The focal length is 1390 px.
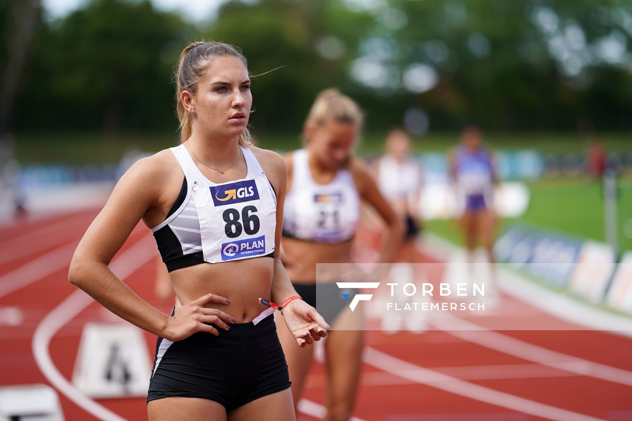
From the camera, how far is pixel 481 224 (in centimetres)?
2062

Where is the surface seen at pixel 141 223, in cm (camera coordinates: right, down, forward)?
(-634, 49, 5041)

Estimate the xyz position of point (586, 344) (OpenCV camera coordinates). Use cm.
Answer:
(298, 148, 1524)

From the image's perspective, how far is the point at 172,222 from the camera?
4.77 m

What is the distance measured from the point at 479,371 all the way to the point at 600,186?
4698cm

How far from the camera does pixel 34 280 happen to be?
25922mm

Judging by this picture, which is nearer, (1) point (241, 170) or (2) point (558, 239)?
(1) point (241, 170)

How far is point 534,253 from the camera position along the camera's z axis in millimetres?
22625

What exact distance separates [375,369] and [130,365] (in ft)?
9.09

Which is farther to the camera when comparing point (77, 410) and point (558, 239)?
point (558, 239)

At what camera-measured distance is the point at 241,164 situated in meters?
5.17

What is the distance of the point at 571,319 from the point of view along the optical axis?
17.0m

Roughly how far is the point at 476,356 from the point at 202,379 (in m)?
10.3

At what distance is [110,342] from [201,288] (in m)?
7.94

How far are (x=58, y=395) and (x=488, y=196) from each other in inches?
375

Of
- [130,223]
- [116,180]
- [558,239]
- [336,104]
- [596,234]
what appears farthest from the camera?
[116,180]

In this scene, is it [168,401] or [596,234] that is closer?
[168,401]

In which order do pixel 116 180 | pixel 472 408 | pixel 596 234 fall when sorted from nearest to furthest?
pixel 472 408, pixel 596 234, pixel 116 180

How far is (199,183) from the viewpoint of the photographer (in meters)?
4.85

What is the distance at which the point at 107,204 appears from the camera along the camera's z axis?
182 inches

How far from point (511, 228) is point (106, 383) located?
2275 cm

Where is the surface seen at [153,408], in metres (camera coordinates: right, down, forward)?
(-0.56, 0.68, 4.74)

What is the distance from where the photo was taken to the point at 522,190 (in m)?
44.4
